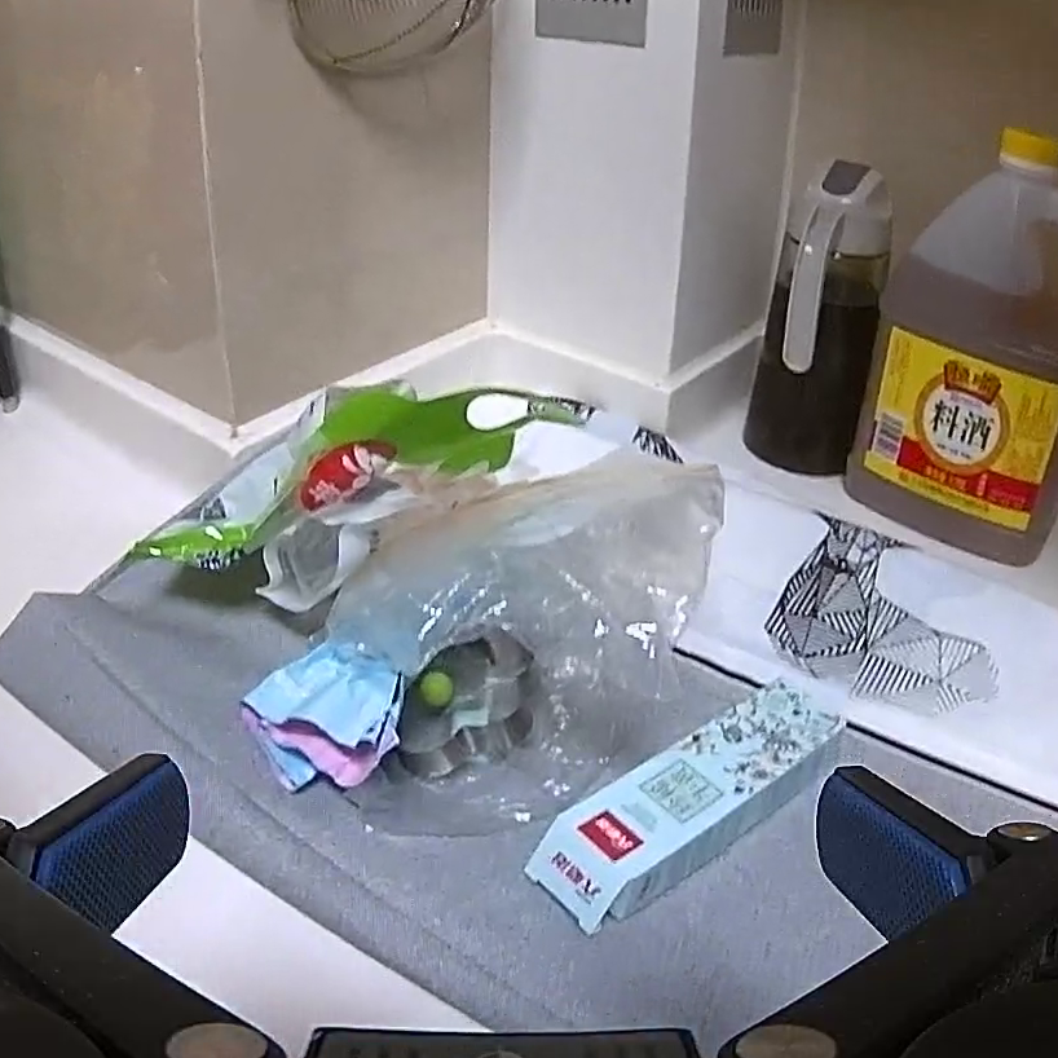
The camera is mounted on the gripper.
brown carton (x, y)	No brown carton in view.
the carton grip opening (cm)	4.6
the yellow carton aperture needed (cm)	Not in frame.
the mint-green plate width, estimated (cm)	Mint-green plate not visible.
